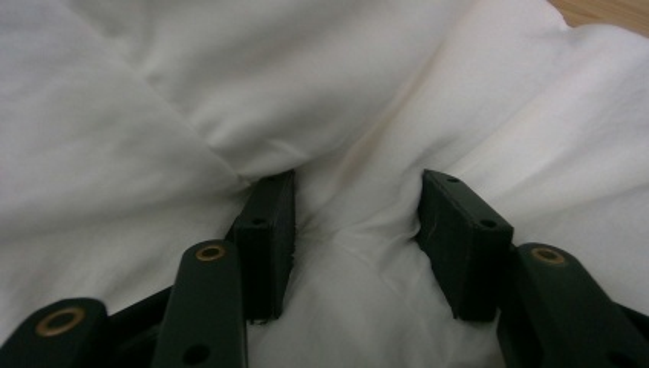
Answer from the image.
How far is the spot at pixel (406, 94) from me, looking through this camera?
0.111 meters
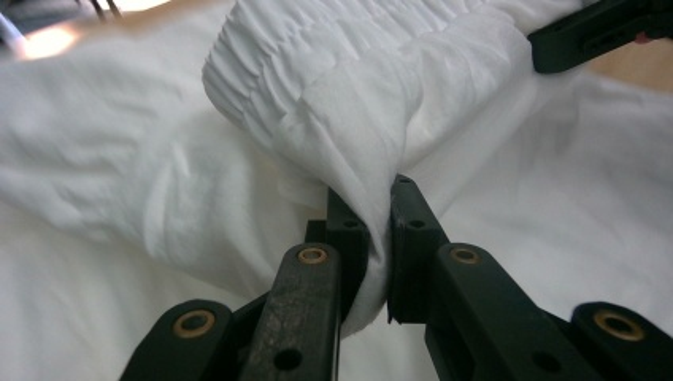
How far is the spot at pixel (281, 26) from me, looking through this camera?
0.122 meters
